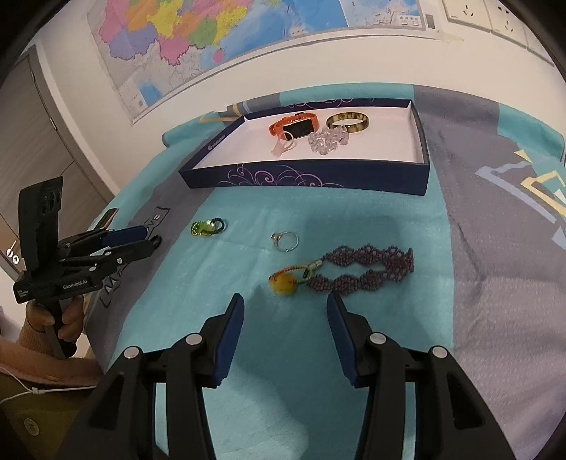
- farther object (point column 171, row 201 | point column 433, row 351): Point column 171, row 201.
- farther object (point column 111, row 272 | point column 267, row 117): Point column 267, row 117.
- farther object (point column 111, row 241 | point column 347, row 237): Point column 111, row 241.
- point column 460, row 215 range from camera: 5.0 inches.
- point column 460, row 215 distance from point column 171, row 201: 13.6 inches.
